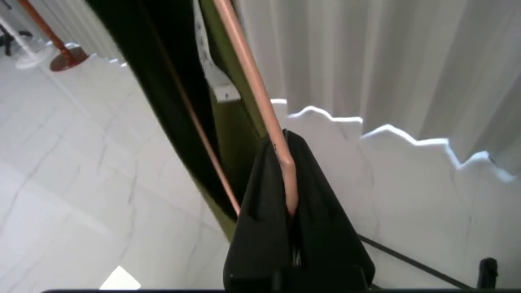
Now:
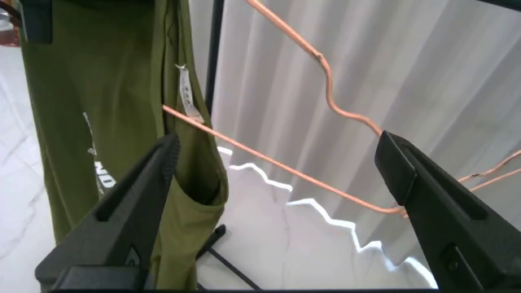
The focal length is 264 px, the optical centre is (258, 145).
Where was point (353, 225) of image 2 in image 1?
[446, 140]
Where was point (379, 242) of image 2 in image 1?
[485, 153]
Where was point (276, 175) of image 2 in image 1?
[340, 110]
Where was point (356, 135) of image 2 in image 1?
[430, 34]
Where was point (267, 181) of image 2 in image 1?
[332, 120]
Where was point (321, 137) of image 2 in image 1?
[382, 51]
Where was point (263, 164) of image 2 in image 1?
[323, 103]
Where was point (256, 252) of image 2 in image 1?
[340, 196]
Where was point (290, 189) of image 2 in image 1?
[360, 120]
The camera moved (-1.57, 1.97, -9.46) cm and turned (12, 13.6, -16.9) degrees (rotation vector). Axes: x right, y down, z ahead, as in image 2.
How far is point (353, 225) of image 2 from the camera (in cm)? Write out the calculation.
Same point in image 1: (446, 140)
Lens distortion: small
Corrected for the turn = (446, 140) rotated by (-12, -13.6, 16.9) degrees = (356, 234)
Parallax in y = 234 - 225 = 9 px, too small to triangulate
Depth by eye ~ 137.0 cm
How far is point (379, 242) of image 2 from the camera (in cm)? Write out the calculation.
Same point in image 1: (485, 153)
Lens distortion: too large to triangulate
Depth by eye ~ 129.7 cm
